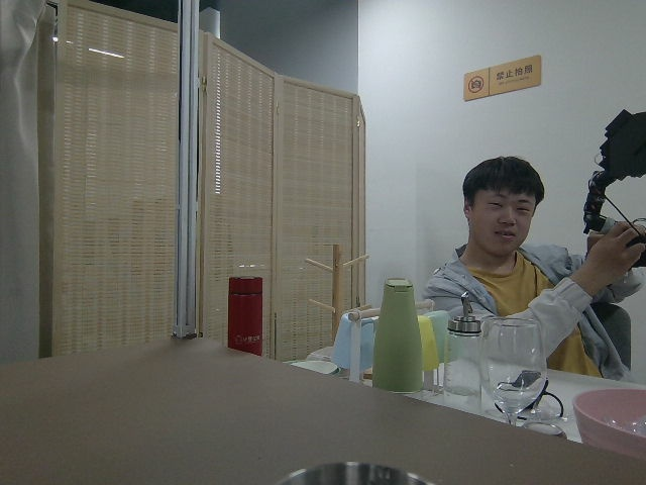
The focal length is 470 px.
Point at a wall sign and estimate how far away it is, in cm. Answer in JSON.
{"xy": [517, 75], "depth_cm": 234.7}
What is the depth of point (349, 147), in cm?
200.5
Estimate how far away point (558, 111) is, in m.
2.21
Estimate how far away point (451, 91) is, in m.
2.58
